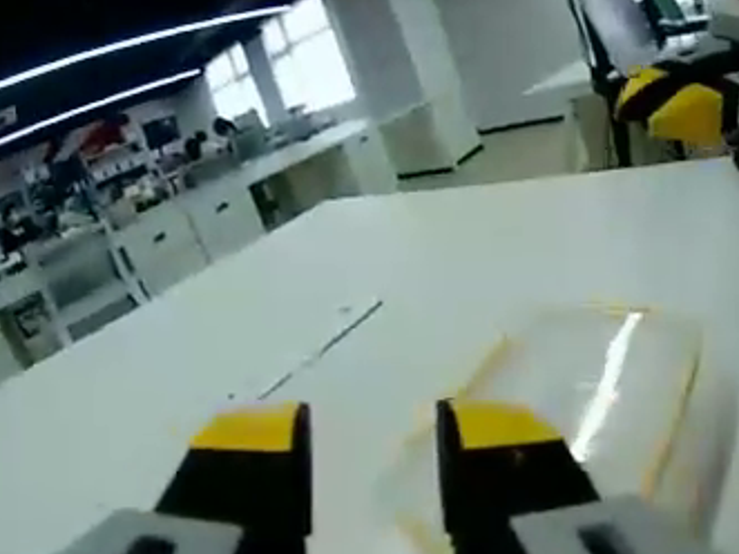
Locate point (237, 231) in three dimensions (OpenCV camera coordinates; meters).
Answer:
(-0.728, -0.239, 2.527)

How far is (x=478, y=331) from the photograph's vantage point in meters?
0.488

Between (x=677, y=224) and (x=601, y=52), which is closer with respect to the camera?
(x=677, y=224)

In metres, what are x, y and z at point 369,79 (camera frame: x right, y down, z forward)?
(0.001, -2.000, 4.492)

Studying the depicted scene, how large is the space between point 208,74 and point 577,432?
20.383ft

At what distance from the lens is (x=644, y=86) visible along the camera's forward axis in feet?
0.700

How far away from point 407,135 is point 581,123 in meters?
2.417

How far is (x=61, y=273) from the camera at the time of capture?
1.836 meters

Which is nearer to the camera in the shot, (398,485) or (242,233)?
(398,485)

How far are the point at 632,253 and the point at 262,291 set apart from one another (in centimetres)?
60.4

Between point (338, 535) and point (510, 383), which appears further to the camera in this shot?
point (510, 383)

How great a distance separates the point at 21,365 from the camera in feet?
5.934

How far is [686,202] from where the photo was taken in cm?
53.9

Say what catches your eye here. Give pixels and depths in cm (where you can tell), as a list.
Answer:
- white table (88, 432): 52.4 cm
- clear plastic storage box (590, 387)

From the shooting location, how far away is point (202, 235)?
2387mm

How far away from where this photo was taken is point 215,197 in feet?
8.404

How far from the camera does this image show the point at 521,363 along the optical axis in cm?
41.5

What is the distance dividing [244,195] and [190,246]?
44.7 cm
